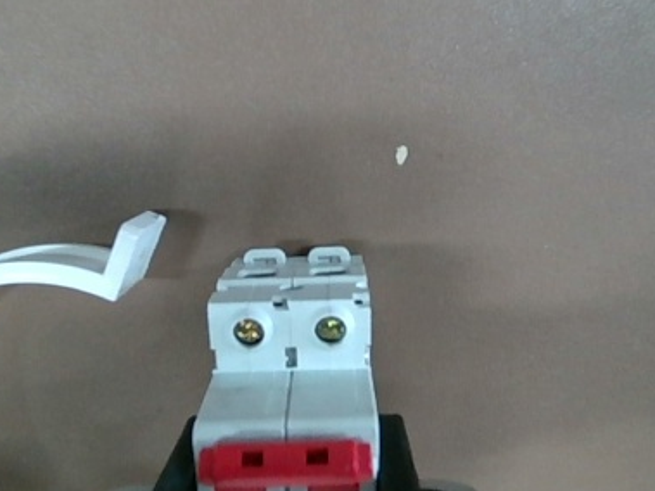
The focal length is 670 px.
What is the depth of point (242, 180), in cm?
18.8
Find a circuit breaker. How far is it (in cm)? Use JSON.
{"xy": [289, 446], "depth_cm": 12.7}
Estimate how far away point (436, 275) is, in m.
0.189
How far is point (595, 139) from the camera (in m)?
0.178
